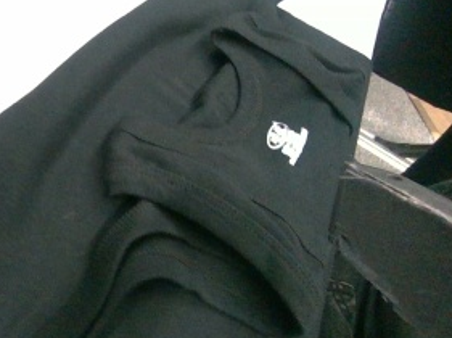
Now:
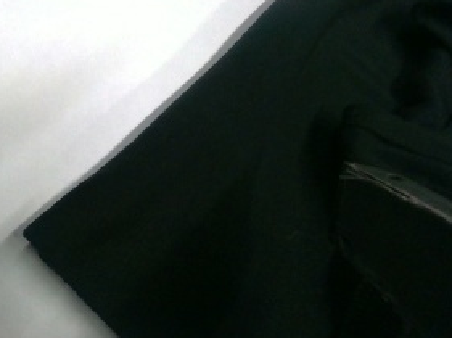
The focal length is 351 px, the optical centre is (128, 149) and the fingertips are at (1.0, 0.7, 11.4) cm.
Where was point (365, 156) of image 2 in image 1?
[123, 153]
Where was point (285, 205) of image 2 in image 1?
[68, 193]
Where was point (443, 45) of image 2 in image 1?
[230, 61]
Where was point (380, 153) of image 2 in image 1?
[134, 150]
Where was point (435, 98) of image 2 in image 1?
[211, 103]
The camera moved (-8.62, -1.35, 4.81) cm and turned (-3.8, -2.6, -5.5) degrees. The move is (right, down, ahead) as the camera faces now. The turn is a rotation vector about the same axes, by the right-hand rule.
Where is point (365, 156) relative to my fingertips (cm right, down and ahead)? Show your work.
Same point in image 1: (123, 153)
Lens distortion: small
Without the rotation = (123, 153) rotated by (3.8, 2.6, 5.5) degrees = (140, 130)
Shift in x = 140 - 365 = -225 px
Pixels from centre = 140 - 128 = 12 px
Depth = (focal length · move right - pixels from centre · move ahead) / shift = (351 · (-8.62) - 12 · 4.81) / (-225) = (-3025.62 - 57.72) / (-225) = -3083.34 / (-225) = 13.7 cm
Right of the camera ≈ 9.4 cm
Down from the camera ≈ 0.3 cm
Offset = (right, down, depth) - fingertips = (9.4, 0.3, 13.7) - (1.0, 0.7, 11.4) = (8.4, -0.4, 2.3) cm
Would the fingertips close on that exact spot? no
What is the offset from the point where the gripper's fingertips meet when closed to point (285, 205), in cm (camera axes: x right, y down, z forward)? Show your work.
Same point in image 1: (68, 193)
Lens distortion: small
Without the rotation = (68, 193) rotated by (3.8, 2.6, 5.5) degrees = (82, 164)
Shift in x = 82 - 285 = -203 px
Pixels from centre = 82 - 128 = -46 px
Depth = (focal length · move right - pixels from centre · move ahead) / shift = (351 · (-8.62) - (-46) · 4.81) / (-203) = (-3025.62 - (-221.26)) / (-203) = -2804.36 / (-203) = 13.8 cm
Right of the camera = (x - centre x) · depth / focal length = (285 - 128) · 13.8 / 351 = 6.2 cm
Down from the camera = (y - centre y) · depth / focal length = (205 - 149) · 13.8 / 351 = 2.2 cm
Offset = (right, down, depth) - fingertips = (6.2, 2.2, 13.8) - (1.0, 0.7, 11.4) = (5.2, 1.5, 2.4) cm
Would the fingertips close on that exact spot? no
